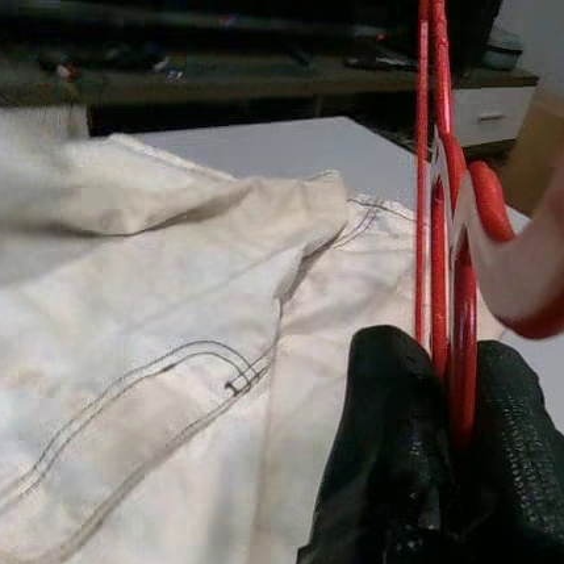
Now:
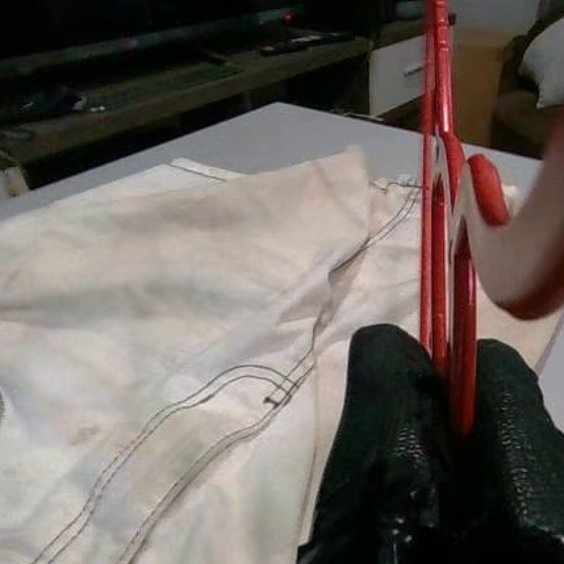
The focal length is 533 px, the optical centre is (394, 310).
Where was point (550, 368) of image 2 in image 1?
hidden
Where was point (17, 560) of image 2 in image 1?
out of view
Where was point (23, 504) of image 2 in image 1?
out of view
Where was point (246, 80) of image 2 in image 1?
[322, 85]
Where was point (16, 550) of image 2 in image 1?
out of view
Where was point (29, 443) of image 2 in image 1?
out of view
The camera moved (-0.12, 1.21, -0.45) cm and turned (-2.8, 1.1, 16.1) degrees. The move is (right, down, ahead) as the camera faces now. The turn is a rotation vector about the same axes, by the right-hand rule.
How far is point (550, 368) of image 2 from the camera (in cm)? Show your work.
Match in image 1: hidden, so can't triangulate
Estimated depth ≈ 32.7 cm
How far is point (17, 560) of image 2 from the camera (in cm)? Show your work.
Match in image 1: out of view, so can't triangulate
Estimated depth ≈ 22.3 cm
